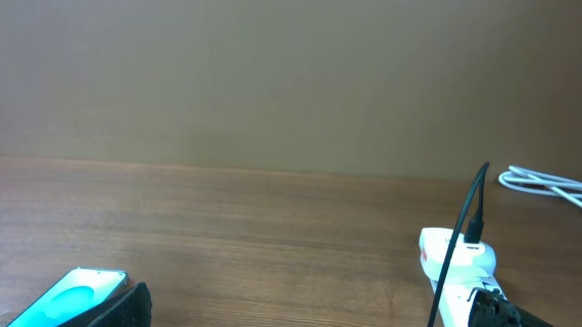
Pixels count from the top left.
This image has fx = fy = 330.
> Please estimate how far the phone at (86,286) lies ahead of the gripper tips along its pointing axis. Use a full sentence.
Ignoring sideways offset, the phone at (86,286) is ahead of the fingertips along the tool axis by 192 mm.
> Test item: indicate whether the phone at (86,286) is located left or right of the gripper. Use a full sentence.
With the gripper as reference, the phone at (86,286) sits to the left.
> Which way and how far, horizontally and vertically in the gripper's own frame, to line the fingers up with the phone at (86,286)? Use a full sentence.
To line the gripper up with the phone at (86,286) in its own frame, it should move 235 mm left and 168 mm down.
